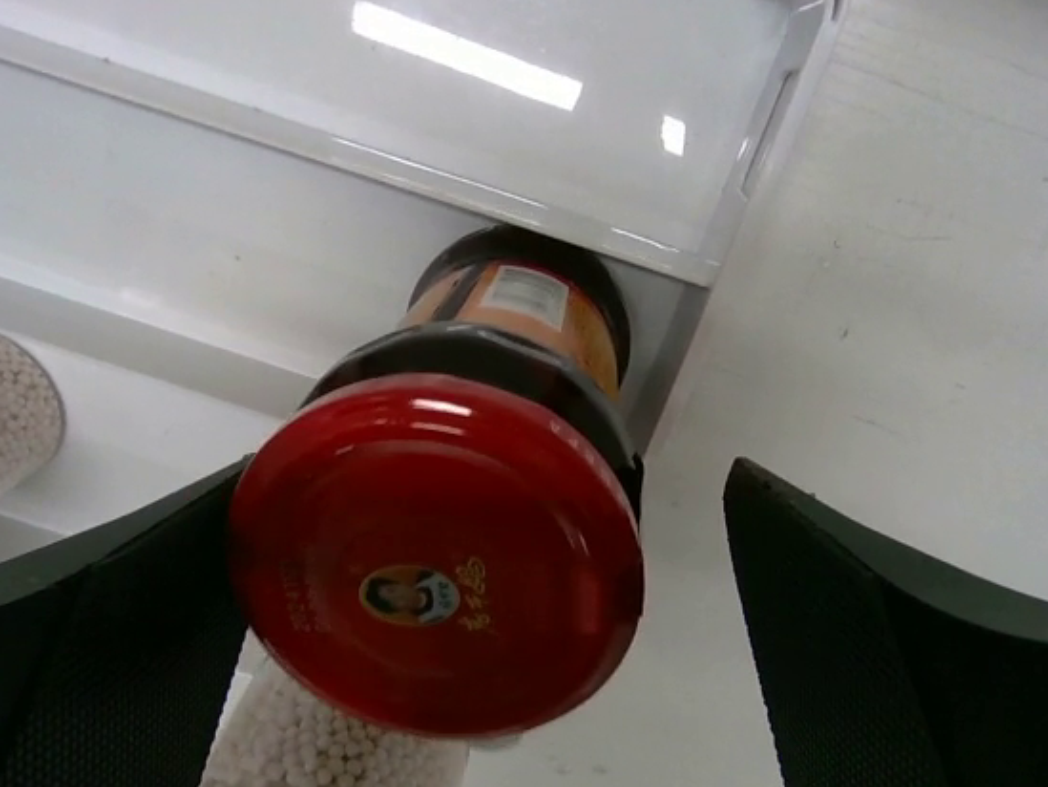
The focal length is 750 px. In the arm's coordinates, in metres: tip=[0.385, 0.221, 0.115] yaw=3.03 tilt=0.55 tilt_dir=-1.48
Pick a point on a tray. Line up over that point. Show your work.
Tray: at (550, 130)
Where the gripper would land: (499, 472)
Offset right in the image ≈ -0.001 m
Offset up in the image ≈ 0.063 m
Image right, in the arm's axes = (cos(yaw), sin(yaw)) = (cos(3.03), sin(3.03)) = (-0.994, 0.111)
Image up, in the arm's axes = (-sin(yaw), cos(yaw)) = (-0.111, -0.994)
Move = offset right × image right + offset up × image up = -0.001 × (-0.994, 0.111) + 0.063 × (-0.111, -0.994) = (-0.006, -0.063) m
Goal = tip + move = (0.385, 0.221) + (-0.006, -0.063) = (0.379, 0.158) m
Length of the move = √((-0.006)² + (-0.063)²) = 0.063 m
Already lined up (within 0.02 m)? 0.063 ≥ 0.02, so no
